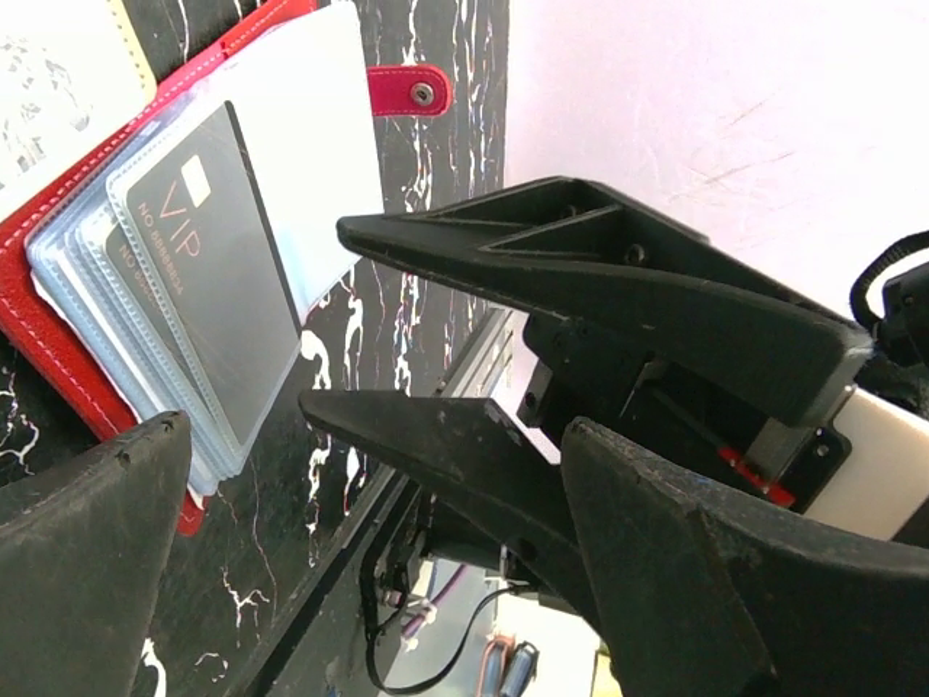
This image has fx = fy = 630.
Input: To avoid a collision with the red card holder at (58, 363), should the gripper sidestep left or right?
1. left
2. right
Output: 2. right
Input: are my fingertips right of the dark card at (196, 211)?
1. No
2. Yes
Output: 2. Yes
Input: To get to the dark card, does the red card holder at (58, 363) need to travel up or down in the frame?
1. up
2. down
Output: 1. up
